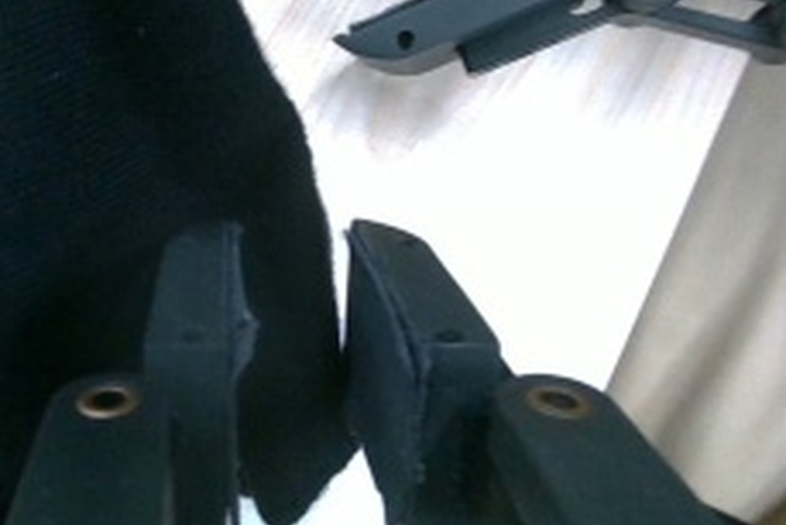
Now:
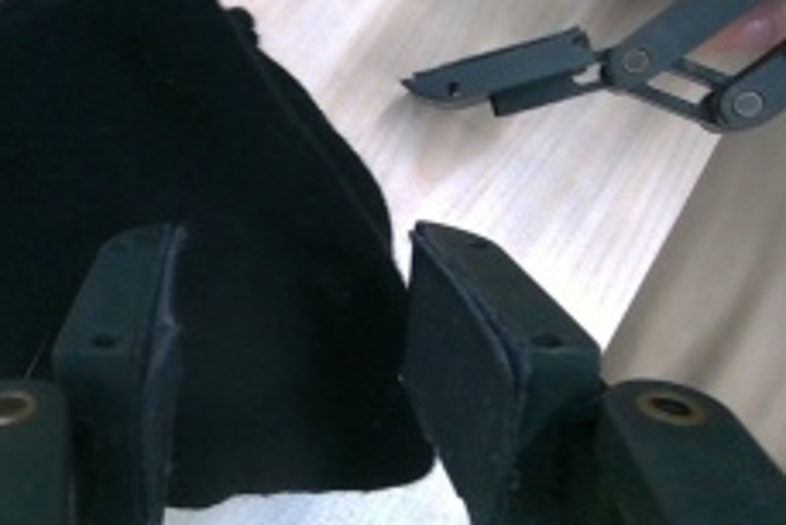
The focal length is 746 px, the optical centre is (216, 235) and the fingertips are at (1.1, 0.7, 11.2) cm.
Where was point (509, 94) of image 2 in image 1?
[484, 40]
